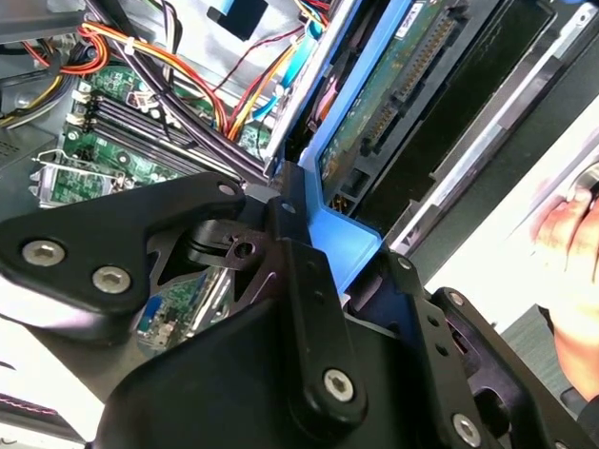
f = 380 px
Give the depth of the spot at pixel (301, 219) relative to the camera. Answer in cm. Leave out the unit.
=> 11.5
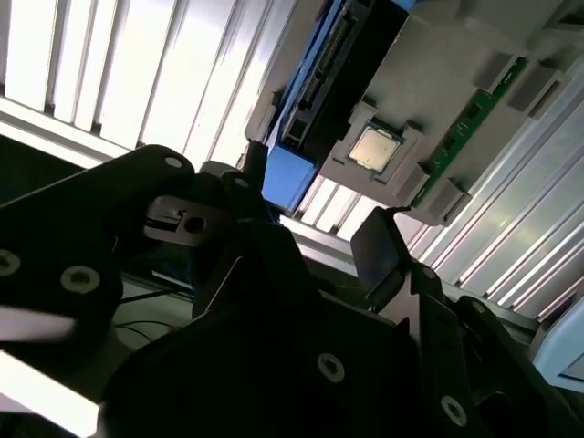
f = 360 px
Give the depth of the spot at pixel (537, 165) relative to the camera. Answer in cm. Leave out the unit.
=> 32.4
